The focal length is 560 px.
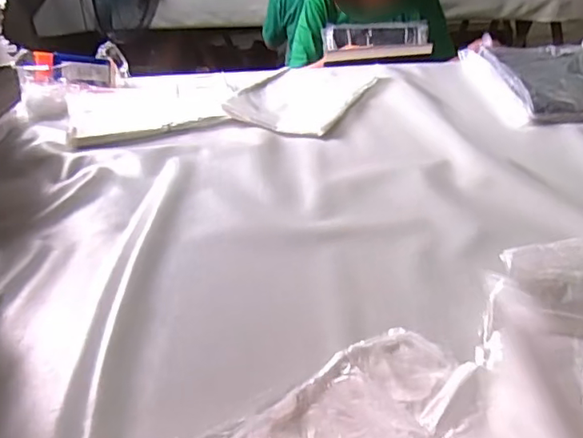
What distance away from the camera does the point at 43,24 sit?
2.276m

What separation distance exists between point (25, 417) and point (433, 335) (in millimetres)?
389

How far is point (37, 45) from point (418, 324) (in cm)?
224.0

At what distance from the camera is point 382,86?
1121 mm

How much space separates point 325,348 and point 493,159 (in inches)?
18.43

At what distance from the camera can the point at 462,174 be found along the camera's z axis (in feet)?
2.653

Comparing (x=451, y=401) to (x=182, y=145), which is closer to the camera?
(x=451, y=401)

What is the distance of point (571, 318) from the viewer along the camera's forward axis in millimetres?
505

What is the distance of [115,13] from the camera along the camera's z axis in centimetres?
187.5

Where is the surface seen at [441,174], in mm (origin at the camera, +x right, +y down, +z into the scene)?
(222, -65, 817)

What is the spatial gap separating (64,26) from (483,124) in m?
1.914

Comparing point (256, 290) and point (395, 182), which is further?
point (395, 182)

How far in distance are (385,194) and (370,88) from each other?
395 mm

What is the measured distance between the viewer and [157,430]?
18.85 inches

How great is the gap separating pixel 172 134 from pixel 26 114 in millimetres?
306

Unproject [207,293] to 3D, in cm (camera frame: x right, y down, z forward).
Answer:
(-9.6, 8.5, 64.0)

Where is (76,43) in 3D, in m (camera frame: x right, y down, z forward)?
(-0.897, -0.731, 2.361)

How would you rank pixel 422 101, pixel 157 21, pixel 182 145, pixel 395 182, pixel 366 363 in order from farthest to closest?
pixel 157 21 > pixel 422 101 > pixel 182 145 > pixel 395 182 > pixel 366 363

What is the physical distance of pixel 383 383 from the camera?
50.1 cm

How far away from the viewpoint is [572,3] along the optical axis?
2139 millimetres

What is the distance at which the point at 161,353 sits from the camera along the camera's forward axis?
1.851 feet

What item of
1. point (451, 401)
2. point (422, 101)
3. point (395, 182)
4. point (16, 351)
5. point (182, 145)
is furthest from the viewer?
point (422, 101)

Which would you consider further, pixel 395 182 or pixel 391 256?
pixel 395 182
